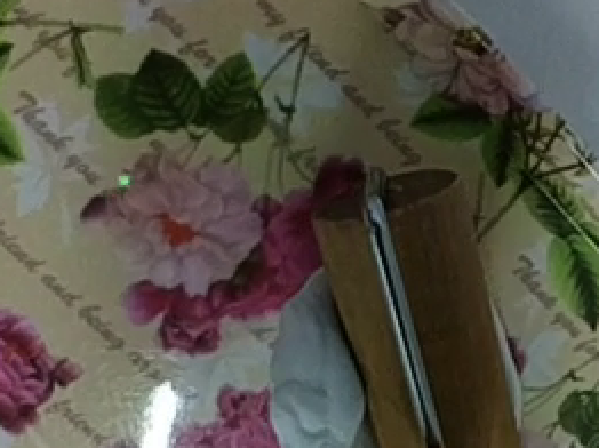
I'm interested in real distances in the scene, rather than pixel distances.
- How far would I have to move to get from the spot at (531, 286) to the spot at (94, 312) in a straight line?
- 0.09m
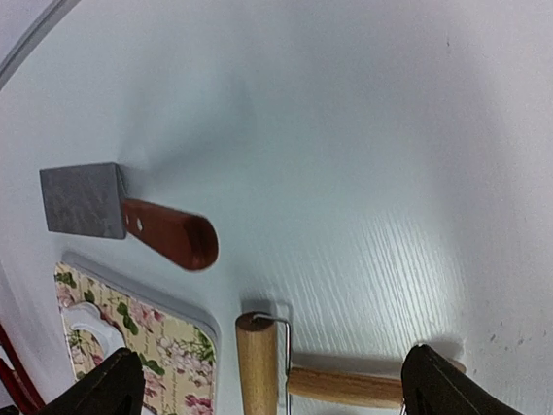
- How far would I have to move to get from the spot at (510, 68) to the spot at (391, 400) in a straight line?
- 0.24m
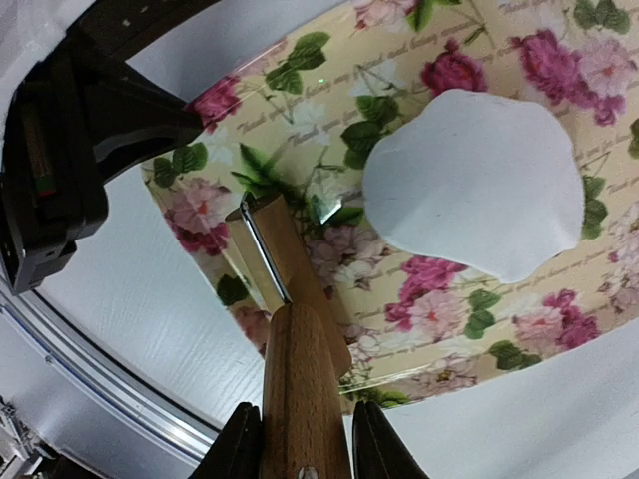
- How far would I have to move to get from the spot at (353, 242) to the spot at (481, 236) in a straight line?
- 0.06m
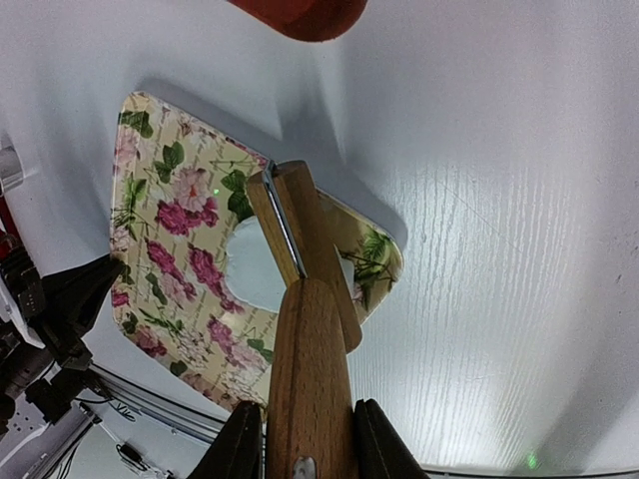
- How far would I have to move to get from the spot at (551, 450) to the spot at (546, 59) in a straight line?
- 0.33m
